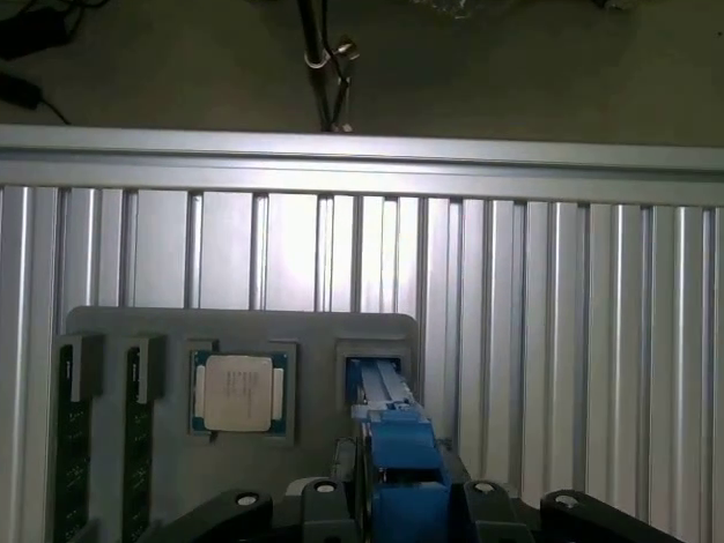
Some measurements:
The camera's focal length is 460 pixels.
### How far is pixel column 36, row 364 to pixel column 670, row 382?
(A) 79.3 cm
(B) 163.0 cm
(C) 18.8 cm
(D) 38.6 cm
D

### pixel column 36, row 364 further from lens than pixel column 544, row 73
(A) No
(B) Yes
A

### what is distance of pixel column 106, row 359 to the camera
(A) 36.9 cm
(B) 25.8 cm
B

### Give the depth of pixel column 287, row 181 relative to the camera.
(A) 27.6 cm
(B) 16.0 cm
(C) 47.5 cm
(D) 81.8 cm
A

### I'd like the distance from the camera to pixel column 670, row 382.
(A) 134.1 cm
(B) 28.0 cm
(C) 293.5 cm
(D) 61.3 cm
B

### Depth to pixel column 106, row 434, please.
(A) 25.7 cm
(B) 54.3 cm
A

